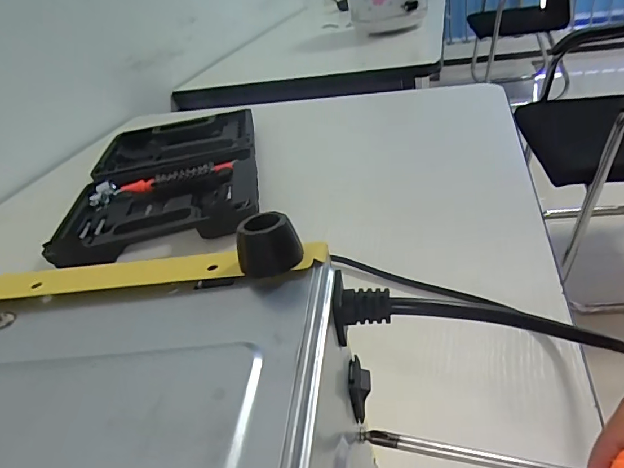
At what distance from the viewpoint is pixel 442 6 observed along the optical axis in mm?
1550

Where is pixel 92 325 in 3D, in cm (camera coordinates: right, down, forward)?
(-6.7, 2.8, 14.3)

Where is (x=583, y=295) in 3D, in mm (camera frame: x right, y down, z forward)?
(940, 214, 1466)

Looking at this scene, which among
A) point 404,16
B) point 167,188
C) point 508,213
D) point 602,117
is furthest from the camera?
point 602,117

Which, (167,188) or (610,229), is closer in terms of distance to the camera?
(167,188)

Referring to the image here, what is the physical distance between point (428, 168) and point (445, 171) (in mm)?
39

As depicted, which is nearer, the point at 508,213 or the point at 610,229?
the point at 508,213

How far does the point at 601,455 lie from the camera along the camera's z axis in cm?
16.8

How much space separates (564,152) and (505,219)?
49.2 cm

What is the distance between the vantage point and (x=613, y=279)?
1.451 meters

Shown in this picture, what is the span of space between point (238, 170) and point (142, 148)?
0.208 m

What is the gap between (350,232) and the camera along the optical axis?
1010 millimetres

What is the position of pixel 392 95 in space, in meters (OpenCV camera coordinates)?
(0.140, -0.241, 0.765)

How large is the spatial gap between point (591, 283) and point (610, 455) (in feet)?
5.085

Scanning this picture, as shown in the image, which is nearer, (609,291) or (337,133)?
(337,133)

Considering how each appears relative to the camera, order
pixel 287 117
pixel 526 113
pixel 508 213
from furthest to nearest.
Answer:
pixel 526 113
pixel 508 213
pixel 287 117

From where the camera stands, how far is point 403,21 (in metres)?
1.136

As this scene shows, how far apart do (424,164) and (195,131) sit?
0.437 metres

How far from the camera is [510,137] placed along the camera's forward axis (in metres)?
0.839

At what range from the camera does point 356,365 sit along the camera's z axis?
16.2 centimetres

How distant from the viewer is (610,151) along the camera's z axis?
0.941 metres

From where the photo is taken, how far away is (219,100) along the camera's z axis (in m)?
1.044

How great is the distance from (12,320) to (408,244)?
36.76 inches
